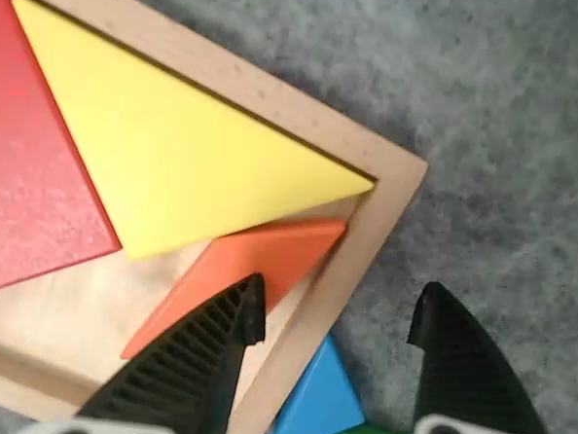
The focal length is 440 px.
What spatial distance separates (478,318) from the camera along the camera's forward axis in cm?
14.4

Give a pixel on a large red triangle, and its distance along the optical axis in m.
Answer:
(26, 201), 0.118 m

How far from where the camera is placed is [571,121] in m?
0.13

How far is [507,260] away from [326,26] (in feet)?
0.29

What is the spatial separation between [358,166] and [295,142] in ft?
0.06

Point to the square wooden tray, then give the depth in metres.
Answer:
(367, 239), 0.128 metres

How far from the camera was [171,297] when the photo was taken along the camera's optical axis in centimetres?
13.0

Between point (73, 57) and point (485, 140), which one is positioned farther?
point (485, 140)

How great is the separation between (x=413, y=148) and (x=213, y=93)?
5.8cm

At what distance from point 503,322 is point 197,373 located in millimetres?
104

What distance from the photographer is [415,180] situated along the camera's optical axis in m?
0.12

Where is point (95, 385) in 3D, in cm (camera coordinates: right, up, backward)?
(-6.3, -5.5, -14.4)

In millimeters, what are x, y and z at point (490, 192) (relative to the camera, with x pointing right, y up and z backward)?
(60, 7, -133)

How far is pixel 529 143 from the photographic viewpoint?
129 millimetres

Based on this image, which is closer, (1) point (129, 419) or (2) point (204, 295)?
(1) point (129, 419)

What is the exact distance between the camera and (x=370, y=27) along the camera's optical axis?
0.387 feet

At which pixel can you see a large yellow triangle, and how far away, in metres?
(173, 152), 0.116 metres

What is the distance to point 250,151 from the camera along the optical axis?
118mm

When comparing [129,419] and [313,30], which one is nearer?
[129,419]

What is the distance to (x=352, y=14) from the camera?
0.383 ft
